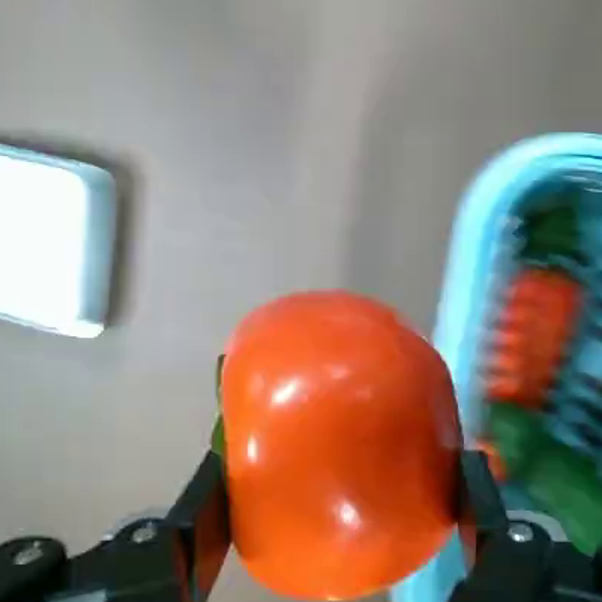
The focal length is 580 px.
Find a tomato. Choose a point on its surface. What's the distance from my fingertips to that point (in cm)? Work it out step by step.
Where the fingertips would meet: pixel (349, 470), depth ~ 15.6 cm
Tomato: pixel (341, 421), depth ~ 13.1 cm
Ahead = object depth - fingertip depth = 13.1 - 15.6 = -2.5 cm
Right of the fingertips ~ -0.1 cm
Down from the fingertips ~ -2.0 cm
Distance = sqrt(ahead**2 + right**2 + down**2) = sqrt((-2.5)**2 + (-0.1)**2 + (-2.0)**2) = 3.2 cm
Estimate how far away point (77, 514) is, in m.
0.542
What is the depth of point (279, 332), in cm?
14.6
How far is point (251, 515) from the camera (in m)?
0.135
